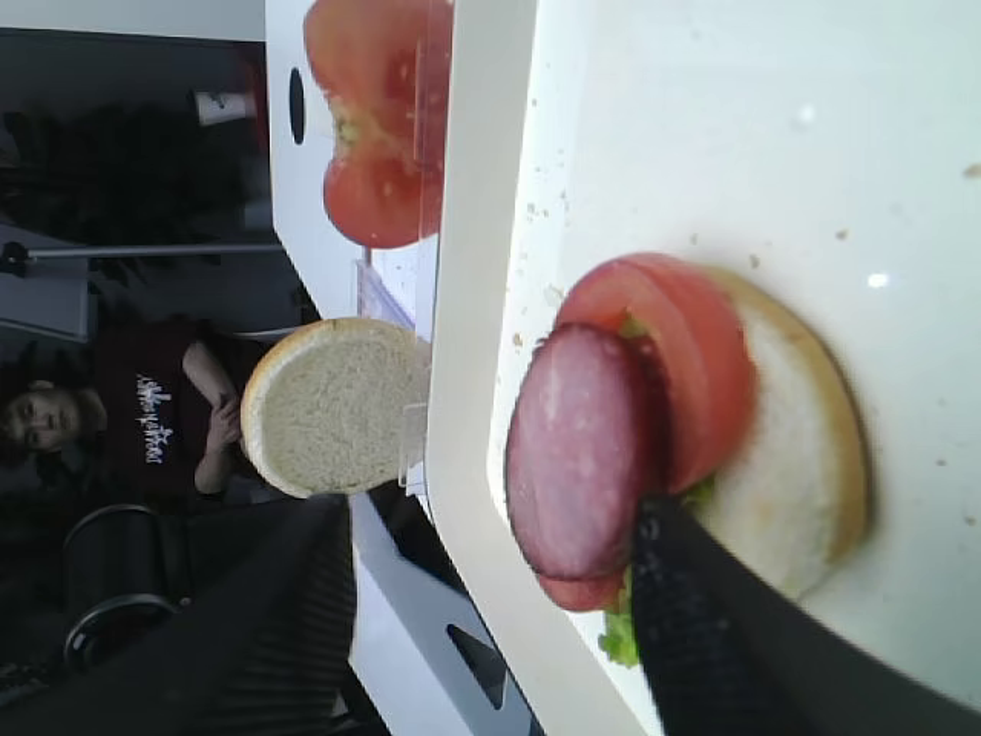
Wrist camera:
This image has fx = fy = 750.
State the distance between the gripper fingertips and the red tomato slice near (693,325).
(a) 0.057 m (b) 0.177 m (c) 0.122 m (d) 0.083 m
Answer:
a
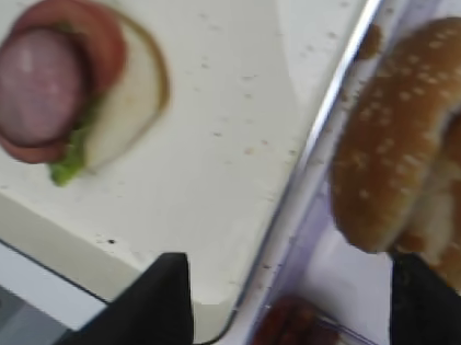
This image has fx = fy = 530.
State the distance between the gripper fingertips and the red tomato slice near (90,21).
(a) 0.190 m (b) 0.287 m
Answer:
a
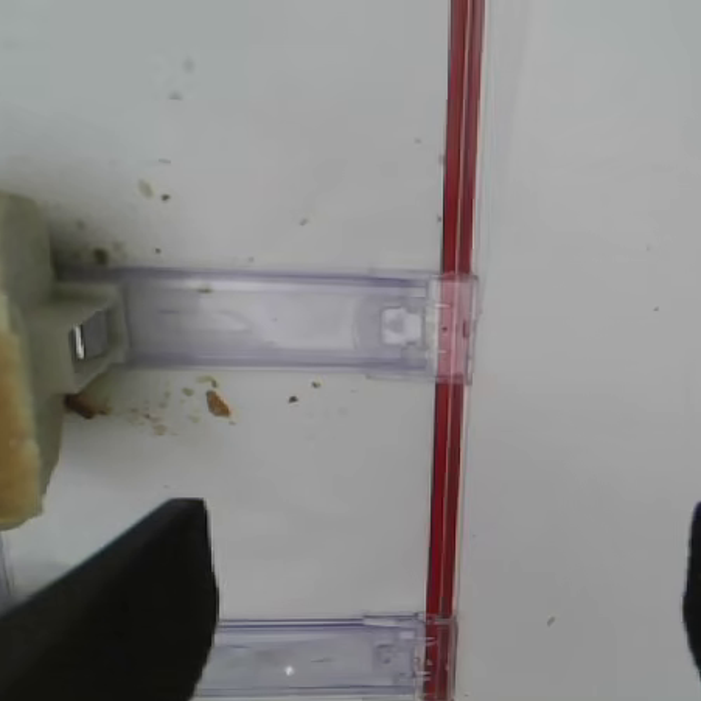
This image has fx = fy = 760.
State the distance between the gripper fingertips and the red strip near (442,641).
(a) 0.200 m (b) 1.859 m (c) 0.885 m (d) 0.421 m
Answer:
a
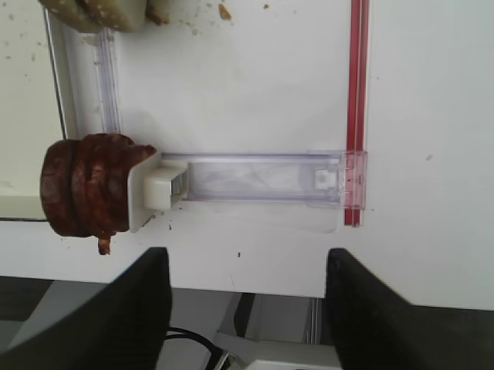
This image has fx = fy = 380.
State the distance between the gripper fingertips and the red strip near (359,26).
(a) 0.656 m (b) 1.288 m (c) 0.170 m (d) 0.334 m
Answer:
c
